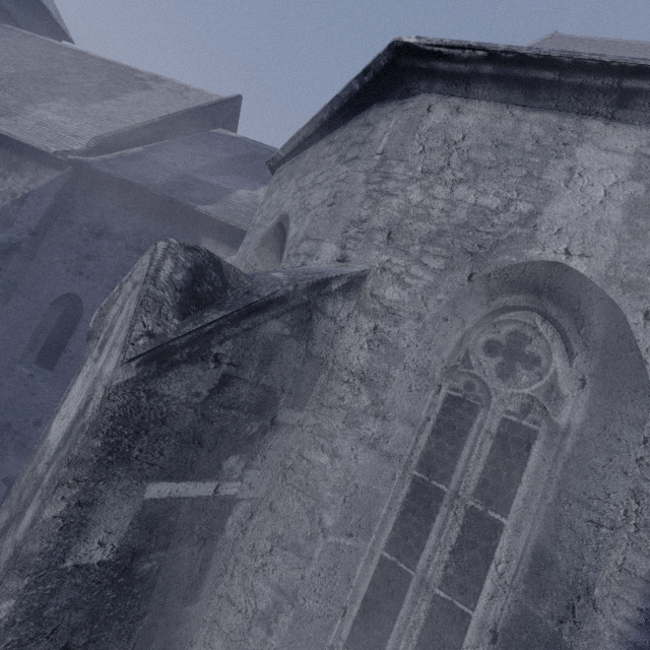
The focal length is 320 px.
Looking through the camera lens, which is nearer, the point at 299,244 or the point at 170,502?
the point at 170,502

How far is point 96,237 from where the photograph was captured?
829 centimetres

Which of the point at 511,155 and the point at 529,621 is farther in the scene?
the point at 511,155

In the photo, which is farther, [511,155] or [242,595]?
[511,155]

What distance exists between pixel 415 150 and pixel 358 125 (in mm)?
818

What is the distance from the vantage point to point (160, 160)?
944cm

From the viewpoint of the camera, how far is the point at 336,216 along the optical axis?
270 cm

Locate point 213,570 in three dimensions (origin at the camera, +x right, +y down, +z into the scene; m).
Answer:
(-0.69, 1.52, 2.01)

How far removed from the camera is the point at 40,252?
27.4ft

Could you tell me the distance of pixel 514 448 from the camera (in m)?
2.16

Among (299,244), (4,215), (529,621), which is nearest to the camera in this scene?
(529,621)

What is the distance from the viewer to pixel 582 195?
2.17m

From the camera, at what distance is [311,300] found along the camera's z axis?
2018 millimetres

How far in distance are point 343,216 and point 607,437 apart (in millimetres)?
2277

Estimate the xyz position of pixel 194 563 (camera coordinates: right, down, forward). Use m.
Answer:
(-0.76, 1.39, 1.90)

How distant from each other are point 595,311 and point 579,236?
1.63 feet

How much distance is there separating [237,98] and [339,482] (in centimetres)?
1542

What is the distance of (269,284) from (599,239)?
211cm

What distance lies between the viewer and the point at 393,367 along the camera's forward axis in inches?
87.0

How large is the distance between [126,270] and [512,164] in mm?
8487

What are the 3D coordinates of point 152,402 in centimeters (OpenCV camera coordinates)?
(-80, 36, 150)

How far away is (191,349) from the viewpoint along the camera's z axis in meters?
1.57

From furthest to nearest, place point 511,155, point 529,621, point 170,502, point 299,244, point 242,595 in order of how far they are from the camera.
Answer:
point 299,244 > point 511,155 > point 242,595 > point 529,621 > point 170,502
